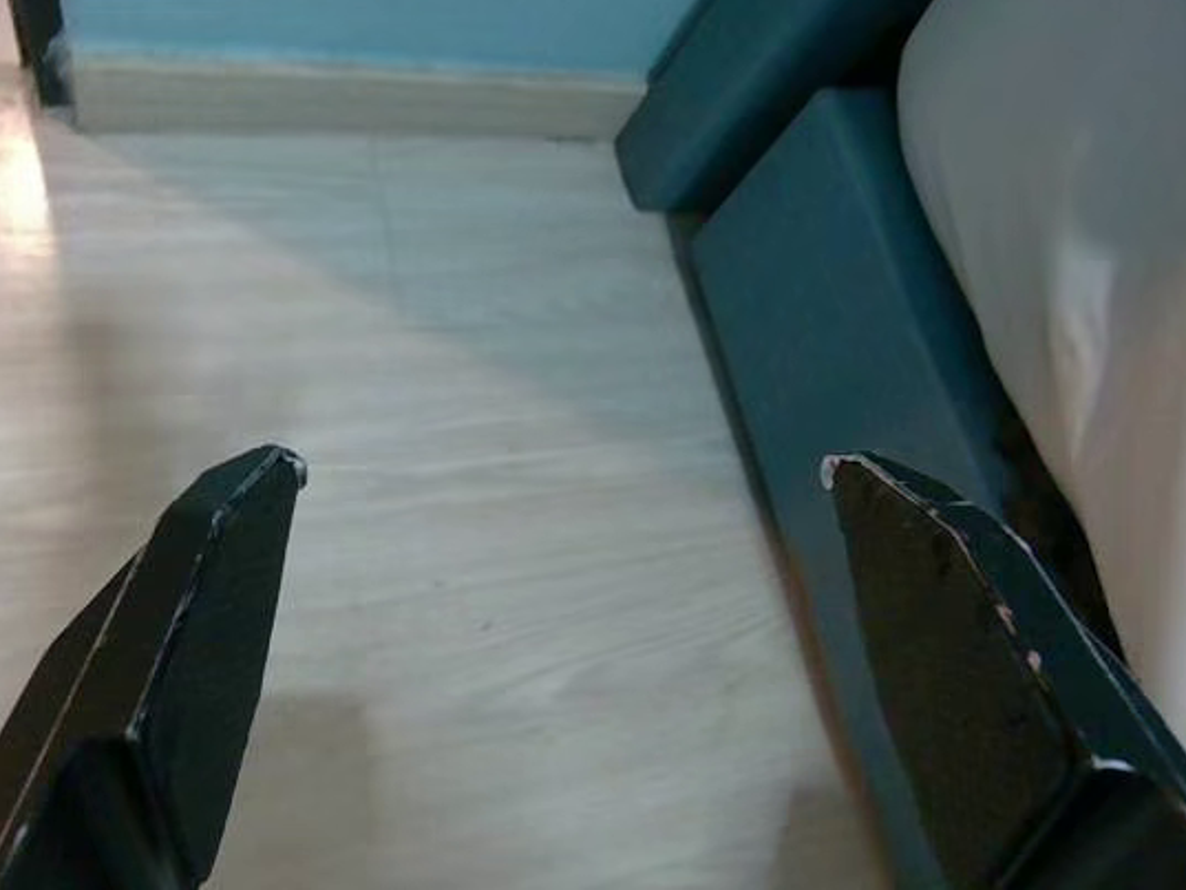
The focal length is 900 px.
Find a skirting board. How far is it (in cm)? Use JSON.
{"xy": [122, 93], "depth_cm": 65.2}
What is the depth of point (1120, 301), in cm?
41.2
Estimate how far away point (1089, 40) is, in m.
0.43
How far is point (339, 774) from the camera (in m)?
0.53
